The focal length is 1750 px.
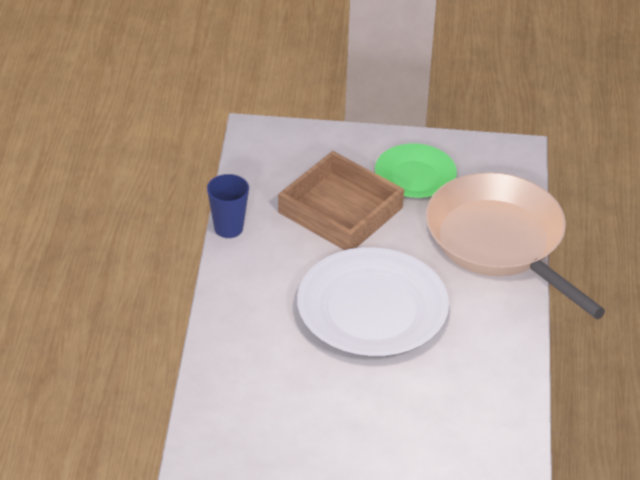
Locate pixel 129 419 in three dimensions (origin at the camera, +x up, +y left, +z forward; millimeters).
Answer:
(-391, 415, 3822)

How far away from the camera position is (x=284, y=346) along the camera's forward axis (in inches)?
112.10

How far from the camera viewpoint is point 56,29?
483.5 cm

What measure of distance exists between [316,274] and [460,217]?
0.301 metres

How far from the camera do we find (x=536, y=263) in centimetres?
293.8

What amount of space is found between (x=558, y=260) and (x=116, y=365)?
3.582 ft

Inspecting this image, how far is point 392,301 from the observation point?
292.2cm

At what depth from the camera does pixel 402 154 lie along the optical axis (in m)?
3.184

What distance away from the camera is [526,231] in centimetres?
305.3

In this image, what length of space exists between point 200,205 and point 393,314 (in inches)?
59.14

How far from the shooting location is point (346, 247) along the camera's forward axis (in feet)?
9.860

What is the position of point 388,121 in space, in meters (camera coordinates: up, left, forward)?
(0.294, -0.170, 4.356)

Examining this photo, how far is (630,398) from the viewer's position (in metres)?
3.901

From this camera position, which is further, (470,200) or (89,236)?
(89,236)

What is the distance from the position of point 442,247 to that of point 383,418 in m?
0.367

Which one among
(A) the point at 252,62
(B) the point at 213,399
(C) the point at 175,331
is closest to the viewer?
(B) the point at 213,399

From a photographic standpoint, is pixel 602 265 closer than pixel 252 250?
No
